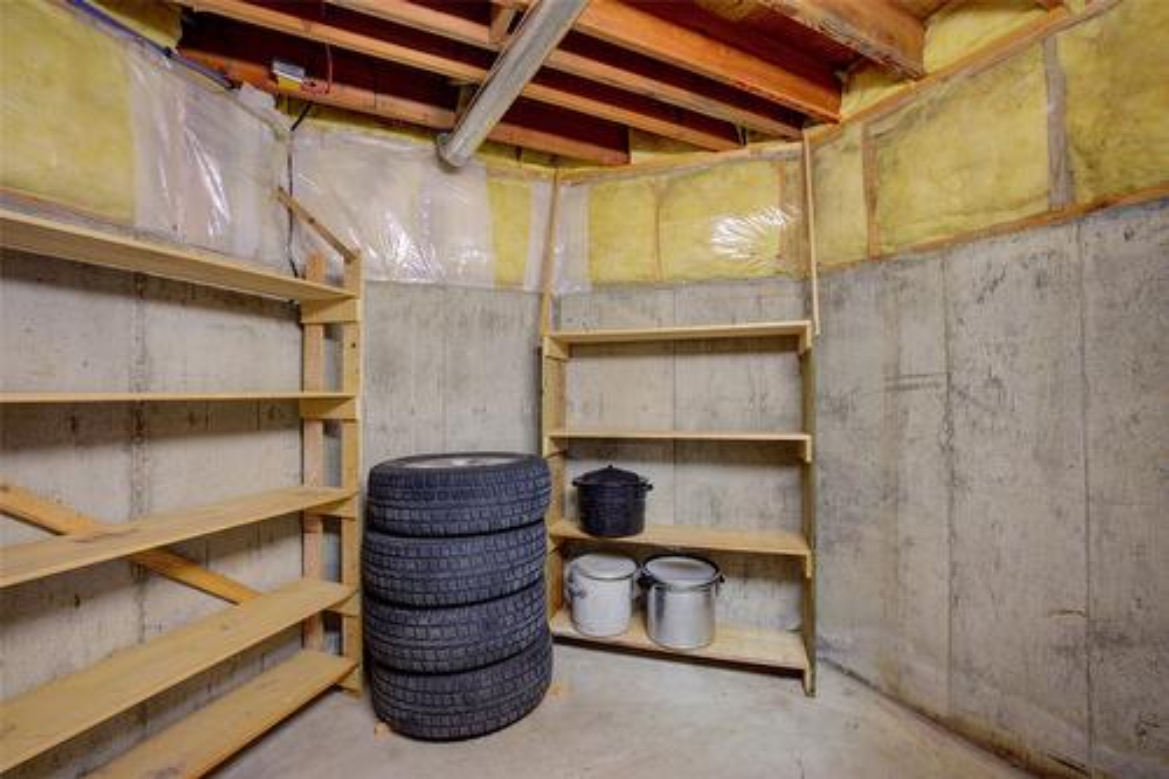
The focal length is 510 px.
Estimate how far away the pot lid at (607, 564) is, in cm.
249.0
